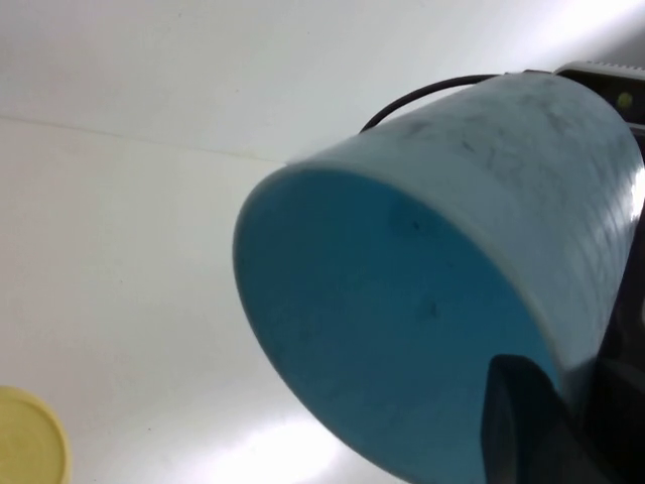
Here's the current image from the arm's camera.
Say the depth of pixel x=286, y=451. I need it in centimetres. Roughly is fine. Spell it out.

Sixty-five centimetres

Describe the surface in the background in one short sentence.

It is a smooth, shiny white surface with a thin line running across it.

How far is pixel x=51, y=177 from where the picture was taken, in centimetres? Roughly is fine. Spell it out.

Fifty centimetres

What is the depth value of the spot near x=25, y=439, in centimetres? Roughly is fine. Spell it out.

Twenty-four centimetres

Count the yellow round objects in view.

One

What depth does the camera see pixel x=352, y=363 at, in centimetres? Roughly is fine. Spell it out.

Seventeen centimetres

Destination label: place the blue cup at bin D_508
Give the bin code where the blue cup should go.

D_508

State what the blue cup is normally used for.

Holding drinks

